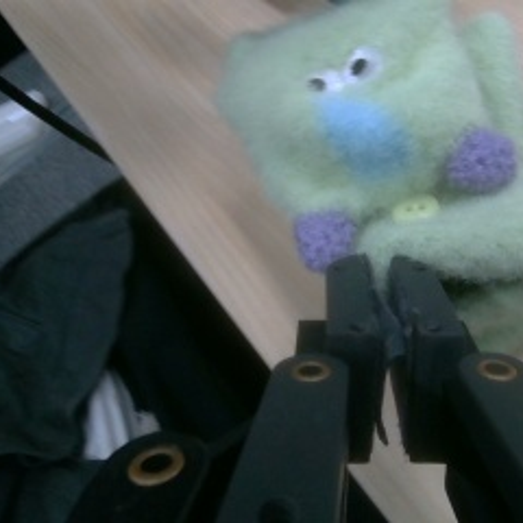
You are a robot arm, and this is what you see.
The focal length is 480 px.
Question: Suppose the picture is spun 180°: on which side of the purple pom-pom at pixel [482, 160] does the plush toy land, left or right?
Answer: right

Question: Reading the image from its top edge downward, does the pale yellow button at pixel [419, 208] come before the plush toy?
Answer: no

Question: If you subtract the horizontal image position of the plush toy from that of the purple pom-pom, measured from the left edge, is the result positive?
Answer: yes

